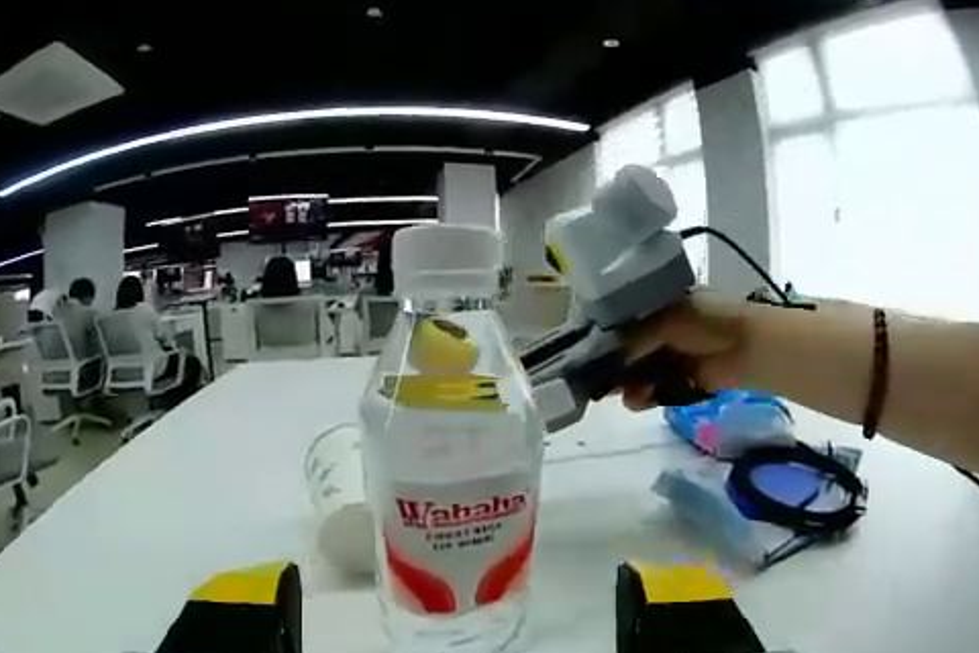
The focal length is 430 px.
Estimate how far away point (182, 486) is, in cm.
31.0
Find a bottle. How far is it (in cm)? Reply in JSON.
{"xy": [447, 413], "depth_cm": 11.1}
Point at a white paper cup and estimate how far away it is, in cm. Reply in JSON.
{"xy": [335, 462], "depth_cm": 25.6}
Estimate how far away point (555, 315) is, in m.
3.262
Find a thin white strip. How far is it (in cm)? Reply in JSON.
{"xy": [288, 117], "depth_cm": 348.5}
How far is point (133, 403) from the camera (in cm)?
273.0
